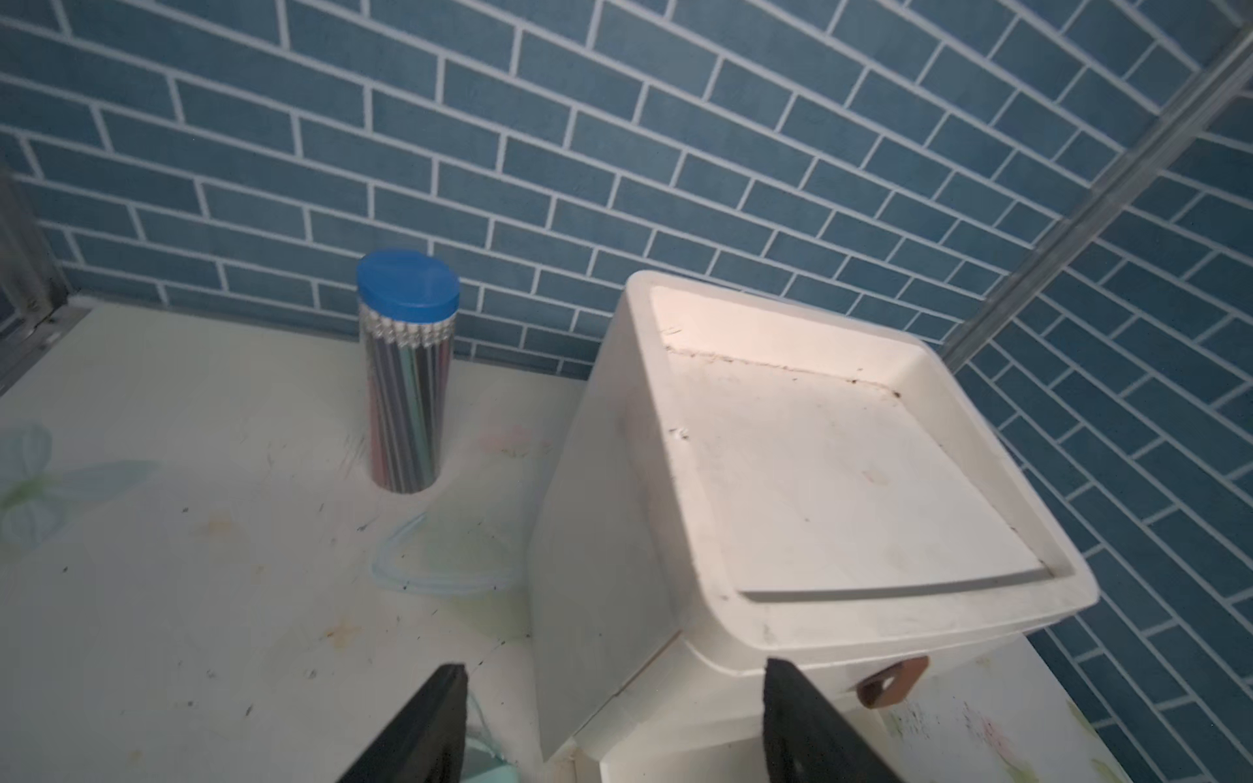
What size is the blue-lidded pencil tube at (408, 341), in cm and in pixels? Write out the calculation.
Real size: about 20.7 cm
Endpoints: (408, 250), (408, 492)
Size in pixels = 492 - 250 = 242 px
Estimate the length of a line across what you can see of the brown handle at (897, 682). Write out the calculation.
Real size: about 3.7 cm
Endpoints: (860, 701), (925, 669)
Size in pixels = sqrt((925 - 860)^2 + (701 - 669)^2) = 72 px
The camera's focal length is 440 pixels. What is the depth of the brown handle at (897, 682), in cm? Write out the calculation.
Distance from the camera = focal length * real size / size in pixels = 440 * 3.7 / 72 = 22.6 cm
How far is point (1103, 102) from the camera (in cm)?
51.2
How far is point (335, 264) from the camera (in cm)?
49.9
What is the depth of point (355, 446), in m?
0.44
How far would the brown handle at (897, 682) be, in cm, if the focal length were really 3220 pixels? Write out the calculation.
Distance from the camera = focal length * real size / size in pixels = 3220 * 3.7 / 72 = 165.5 cm
